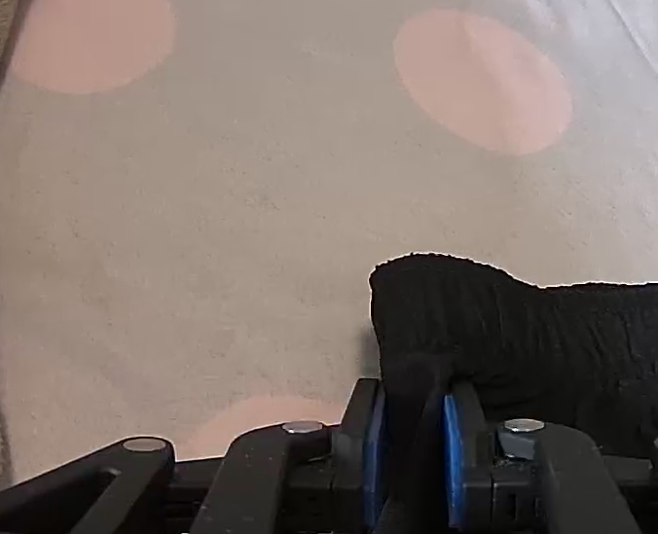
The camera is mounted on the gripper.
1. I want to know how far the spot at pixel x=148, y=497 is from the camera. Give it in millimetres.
88
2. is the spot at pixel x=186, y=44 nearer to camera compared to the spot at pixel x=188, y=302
No.
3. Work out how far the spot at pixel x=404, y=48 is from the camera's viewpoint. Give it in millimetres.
262
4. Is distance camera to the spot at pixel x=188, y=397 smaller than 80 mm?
No.
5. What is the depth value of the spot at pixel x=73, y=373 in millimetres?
185
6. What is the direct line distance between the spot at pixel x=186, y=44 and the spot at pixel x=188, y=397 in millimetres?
127
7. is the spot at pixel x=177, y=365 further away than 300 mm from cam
No.
